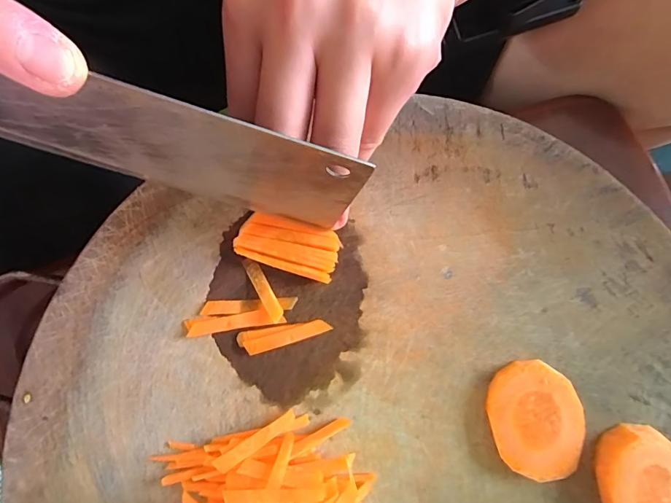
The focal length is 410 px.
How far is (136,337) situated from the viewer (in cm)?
19.8

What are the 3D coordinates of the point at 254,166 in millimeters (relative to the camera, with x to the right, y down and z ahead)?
(-29, -31, 148)

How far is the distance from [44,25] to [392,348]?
0.173 meters

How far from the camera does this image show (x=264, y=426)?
186mm

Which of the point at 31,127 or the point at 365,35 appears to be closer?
the point at 365,35

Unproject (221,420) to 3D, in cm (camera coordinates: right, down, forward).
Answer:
(-5.3, 7.9, 19.0)

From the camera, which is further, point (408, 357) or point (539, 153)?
point (539, 153)

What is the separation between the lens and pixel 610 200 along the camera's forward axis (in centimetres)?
20.8

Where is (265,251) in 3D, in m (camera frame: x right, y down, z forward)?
(-0.034, 0.000, 0.200)

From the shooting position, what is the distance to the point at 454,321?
199mm

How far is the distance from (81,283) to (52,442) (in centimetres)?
7.3

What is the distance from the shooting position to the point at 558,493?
0.181 m

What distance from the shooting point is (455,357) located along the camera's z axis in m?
0.196

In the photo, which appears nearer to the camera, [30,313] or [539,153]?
[539,153]

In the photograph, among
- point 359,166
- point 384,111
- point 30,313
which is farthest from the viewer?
point 30,313

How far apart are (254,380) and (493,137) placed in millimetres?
175

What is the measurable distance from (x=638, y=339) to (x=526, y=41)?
0.195 meters

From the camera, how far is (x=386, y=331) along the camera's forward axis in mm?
198

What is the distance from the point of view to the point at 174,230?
0.209m

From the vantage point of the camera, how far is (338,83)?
0.143 meters

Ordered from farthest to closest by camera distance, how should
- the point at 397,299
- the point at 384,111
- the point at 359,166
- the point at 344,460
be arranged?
the point at 397,299 > the point at 344,460 > the point at 384,111 > the point at 359,166

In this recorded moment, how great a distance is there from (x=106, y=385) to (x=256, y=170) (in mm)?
129

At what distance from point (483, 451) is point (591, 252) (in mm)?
111
